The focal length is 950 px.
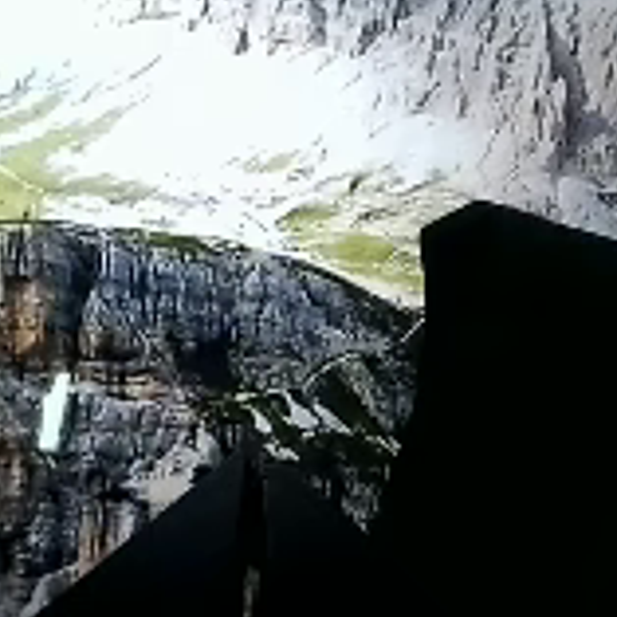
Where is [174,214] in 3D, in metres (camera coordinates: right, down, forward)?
(-0.060, -0.043, 0.423)

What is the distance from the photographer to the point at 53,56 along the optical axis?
402 millimetres

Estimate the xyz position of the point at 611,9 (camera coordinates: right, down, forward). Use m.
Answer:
(0.145, -0.144, 0.469)

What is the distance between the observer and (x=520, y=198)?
1.530ft

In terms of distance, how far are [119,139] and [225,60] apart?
5.9 centimetres

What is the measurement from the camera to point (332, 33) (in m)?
0.433

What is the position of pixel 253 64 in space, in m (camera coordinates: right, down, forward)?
(-0.025, -0.110, 0.425)

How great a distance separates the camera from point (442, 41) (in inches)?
17.59

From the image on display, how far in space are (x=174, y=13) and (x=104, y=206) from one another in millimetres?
90

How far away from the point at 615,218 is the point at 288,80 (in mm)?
178

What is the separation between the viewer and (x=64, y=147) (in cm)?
40.8

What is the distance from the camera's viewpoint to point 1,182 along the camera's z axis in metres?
0.402

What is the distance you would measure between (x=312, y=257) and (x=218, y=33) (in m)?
0.110

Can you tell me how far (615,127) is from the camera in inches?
18.70

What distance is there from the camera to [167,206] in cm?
42.2

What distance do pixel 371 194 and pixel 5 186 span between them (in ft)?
0.546

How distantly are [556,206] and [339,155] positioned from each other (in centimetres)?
11.2

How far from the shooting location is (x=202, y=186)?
425mm
